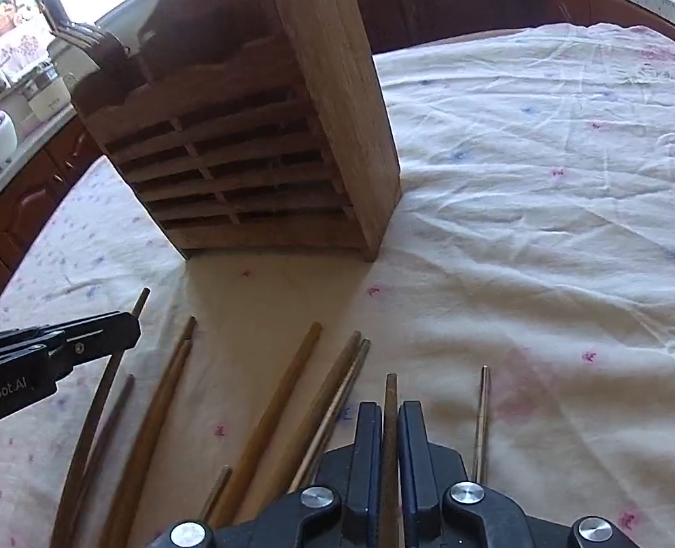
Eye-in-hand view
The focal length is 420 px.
- Order point column 108, row 214 and point column 425, row 231 by distance to the camera: which is closest?
- Point column 425, row 231 is closer.
- In three-dimensional space, how far apart are point column 594, row 452 and point column 601, row 20 (centimetres)?
- Just about 70.3 cm.
- What depth does the camera see point column 383, row 20 at (centimetres)?
- About 102.6 cm from the camera.
- Which of point column 594, row 452 and point column 531, row 204 is at the greater distance from the camera?
- It would be point column 531, row 204.
- Find the distance between point column 361, row 182 and the camera. (in centimetres)
- Looks like 19.0 cm.
- Report the depth value at point column 601, row 20. (in centimetres)
- It's about 49.1 cm away.
- Measure how far point column 383, row 20 and point column 531, row 204 are from each other. (in centimetres)
- 107.8 cm
